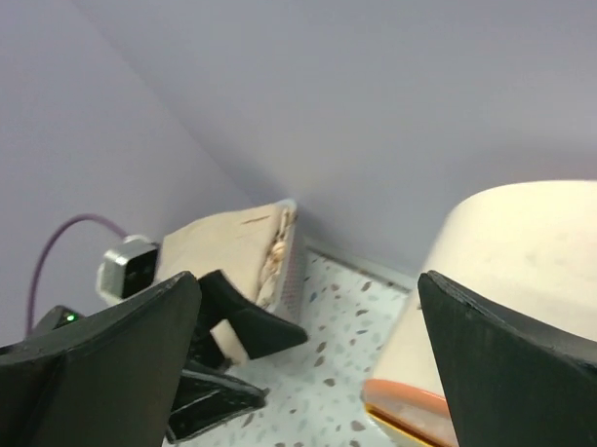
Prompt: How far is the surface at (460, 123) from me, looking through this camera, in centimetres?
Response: Estimated at 28.7 cm.

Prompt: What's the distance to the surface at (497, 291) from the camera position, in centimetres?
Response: That's 22.5 cm.

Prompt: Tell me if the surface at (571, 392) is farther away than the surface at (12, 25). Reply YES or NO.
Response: NO

